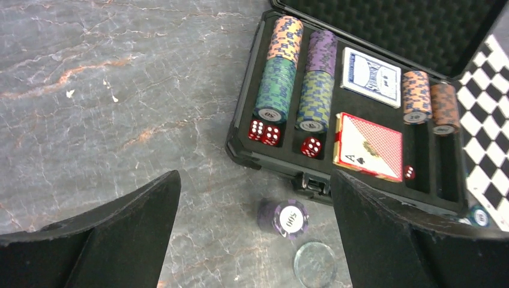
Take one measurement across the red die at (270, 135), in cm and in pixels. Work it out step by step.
Actual span ≈ 2.2 cm
Endpoints: (268, 144), (274, 126)
Span in pixels = √((274 − 268)² + (144 − 126)²) = 19 px
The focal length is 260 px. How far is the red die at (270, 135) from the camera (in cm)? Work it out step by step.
Distance from the camera = focal length × actual span / span in pixels = 260 × 2.2 / 19 = 30.1 cm
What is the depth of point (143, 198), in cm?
10.1
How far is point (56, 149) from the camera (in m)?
0.28
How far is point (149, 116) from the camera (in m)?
0.32
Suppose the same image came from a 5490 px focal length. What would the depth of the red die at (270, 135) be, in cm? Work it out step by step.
Distance from the camera = focal length × actual span / span in pixels = 5490 × 2.2 / 19 = 635.7 cm
